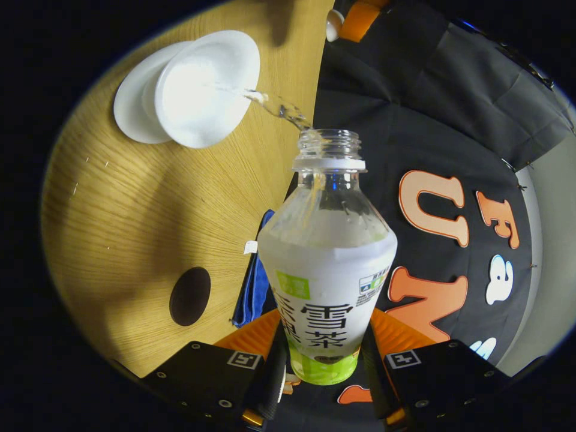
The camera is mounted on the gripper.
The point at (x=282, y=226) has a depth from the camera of 7cm.
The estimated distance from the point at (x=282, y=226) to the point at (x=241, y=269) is 36cm.
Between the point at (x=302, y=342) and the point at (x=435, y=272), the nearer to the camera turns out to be the point at (x=302, y=342).
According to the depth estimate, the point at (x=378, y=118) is 55cm from the camera.
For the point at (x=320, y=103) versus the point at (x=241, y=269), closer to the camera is the point at (x=241, y=269).
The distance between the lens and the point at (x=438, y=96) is 44cm.
